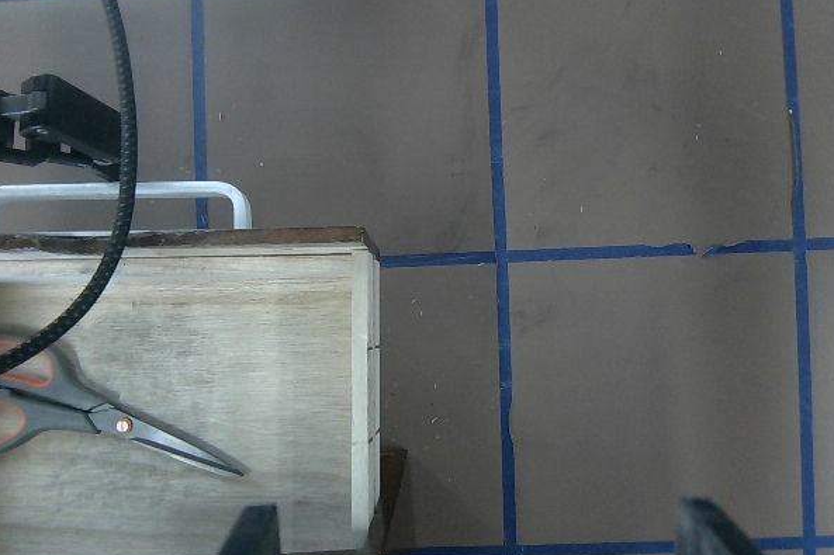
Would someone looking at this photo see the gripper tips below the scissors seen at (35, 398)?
Yes.
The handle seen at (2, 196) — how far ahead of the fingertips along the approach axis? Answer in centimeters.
About 24.3 cm, forward only.
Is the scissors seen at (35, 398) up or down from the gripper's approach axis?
You'd move down.
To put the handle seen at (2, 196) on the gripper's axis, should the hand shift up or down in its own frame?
Move the gripper up.
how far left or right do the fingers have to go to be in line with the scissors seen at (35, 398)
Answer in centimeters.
Something like 26.0 cm left.
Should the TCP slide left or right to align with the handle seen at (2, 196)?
My answer: left.
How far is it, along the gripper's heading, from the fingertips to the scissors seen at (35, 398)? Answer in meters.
0.245 m.
